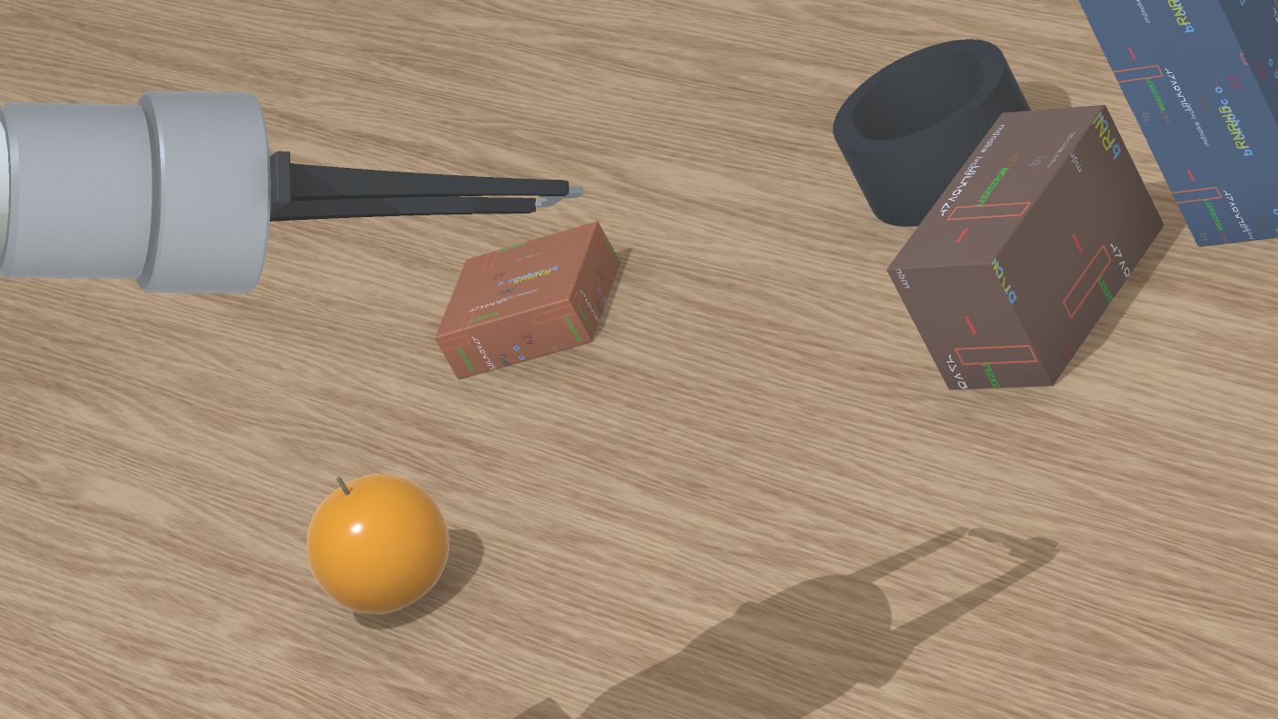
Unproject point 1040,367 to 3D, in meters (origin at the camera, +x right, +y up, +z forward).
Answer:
(0.191, -0.004, 2.451)

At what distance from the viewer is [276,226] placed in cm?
298.7

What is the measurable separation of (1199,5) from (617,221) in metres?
0.49

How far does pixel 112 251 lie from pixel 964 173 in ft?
1.74

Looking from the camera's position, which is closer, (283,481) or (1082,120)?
(1082,120)

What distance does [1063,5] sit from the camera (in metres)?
2.77

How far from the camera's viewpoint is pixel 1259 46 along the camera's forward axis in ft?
7.94

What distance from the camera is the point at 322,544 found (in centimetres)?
253.5

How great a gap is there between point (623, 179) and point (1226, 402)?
552mm

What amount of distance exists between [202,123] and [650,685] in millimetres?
411

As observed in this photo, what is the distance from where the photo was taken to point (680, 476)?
2.54 m

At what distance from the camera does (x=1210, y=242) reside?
2.49 meters

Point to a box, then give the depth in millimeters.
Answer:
[1026, 248], 2442 millimeters

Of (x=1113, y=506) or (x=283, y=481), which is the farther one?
(x=283, y=481)

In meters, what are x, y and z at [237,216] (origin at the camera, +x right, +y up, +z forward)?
(-0.166, 0.059, 2.130)

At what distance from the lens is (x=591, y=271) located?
2720 millimetres

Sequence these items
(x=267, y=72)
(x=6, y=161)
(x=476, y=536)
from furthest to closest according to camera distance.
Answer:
(x=267, y=72) → (x=476, y=536) → (x=6, y=161)

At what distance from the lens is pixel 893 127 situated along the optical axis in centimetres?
269.4
